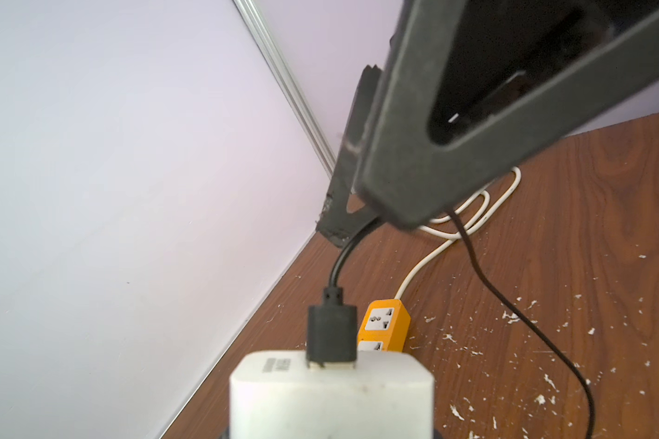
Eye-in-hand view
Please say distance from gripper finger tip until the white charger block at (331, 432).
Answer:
The white charger block at (331, 432) is located 3.4 cm from the end effector's fingertips.
